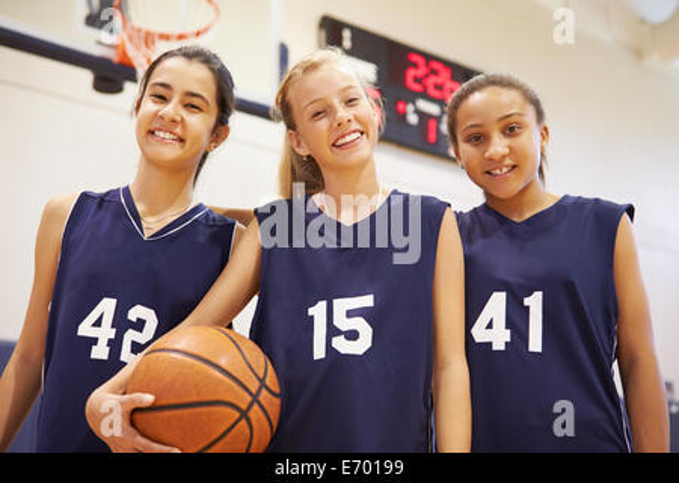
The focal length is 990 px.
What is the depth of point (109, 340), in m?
1.736
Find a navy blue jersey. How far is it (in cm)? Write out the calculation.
Pixel: (350, 325)
Edge pixels: (350, 225), (350, 449)
Size in pixels = 449 - 225 = 224 px
Physical size: about 37.0 cm
Distance from the camera = focal length * physical size / size in pixels = 990 * 37.0 / 224 = 163.5 cm
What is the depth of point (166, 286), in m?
1.784
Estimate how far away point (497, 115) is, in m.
1.788
